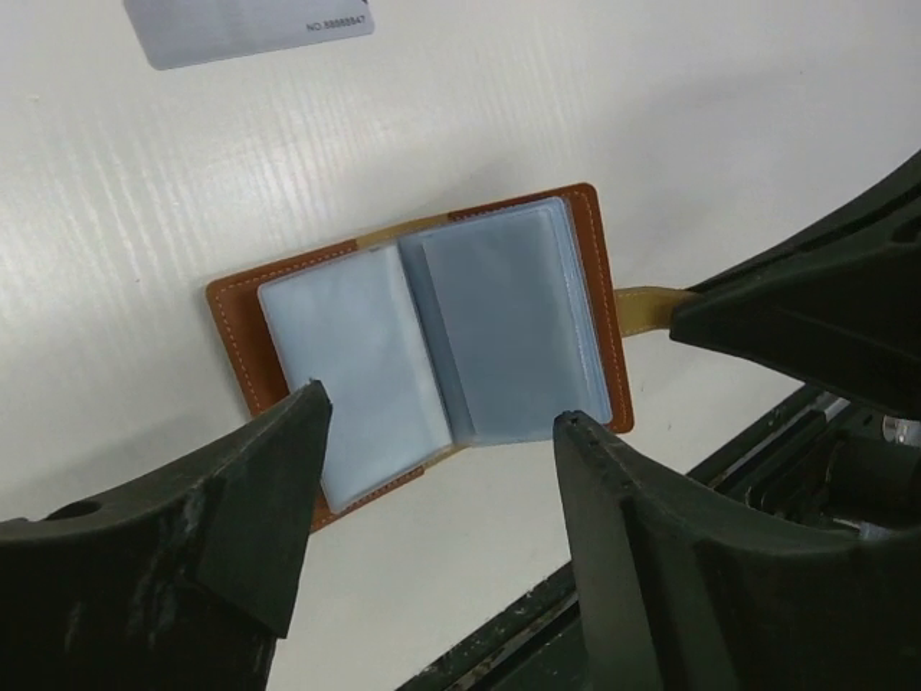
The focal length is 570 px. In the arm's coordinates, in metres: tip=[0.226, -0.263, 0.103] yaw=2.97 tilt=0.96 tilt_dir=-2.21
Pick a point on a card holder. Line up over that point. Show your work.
Card holder: at (458, 327)
Where the gripper would land: (344, 395)
Gap right in the picture ≈ 0.042 m
Gap up in the picture ≈ 0.025 m
Picture right, in the arm's axes = (cos(yaw), sin(yaw)) = (cos(2.97), sin(2.97)) = (-0.985, 0.171)
Picture up, in the arm's axes = (-sin(yaw), cos(yaw)) = (-0.171, -0.985)
Move = gap right × picture right + gap up × picture up = 0.042 × (-0.985, 0.171) + 0.025 × (-0.171, -0.985) = (-0.046, -0.017) m
New position = tip + move = (0.226, -0.263) + (-0.046, -0.017) = (0.180, -0.280) m
Length of the move = √((-0.046)² + (-0.017)²) = 0.049 m
Lined up before moving (within 0.02 m)? 0.049 ≥ 0.02, so no
